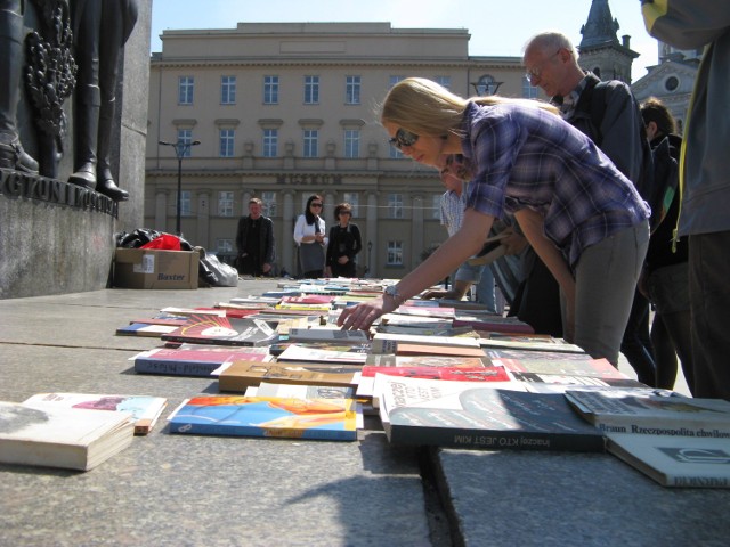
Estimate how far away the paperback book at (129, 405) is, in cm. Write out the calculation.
Edges: (23, 402), (165, 407)
True size ≈ 32.2 cm
Size in the image = sqrt((165 - 23)^2 + (407 - 402)^2) = 142 px
Focal length ≈ 750 px
Distance = focal length * true size / size in the image = 750 * 32.2 / 142 = 170.1 cm
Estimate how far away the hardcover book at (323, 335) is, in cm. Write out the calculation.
Edges: (288, 334), (368, 336)
True size ≈ 29.3 cm
Size in the image = sqrt((368 - 288)^2 + (336 - 334)^2) = 80 px
Distance = focal length * true size / size in the image = 750 * 29.3 / 80 = 274.7 cm
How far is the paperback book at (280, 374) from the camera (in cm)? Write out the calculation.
Edges: (217, 377), (354, 376)
True size ≈ 36.3 cm
Size in the image = sqrt((354 - 217)^2 + (377 - 376)^2) = 137 px
Distance = focal length * true size / size in the image = 750 * 36.3 / 137 = 198.7 cm
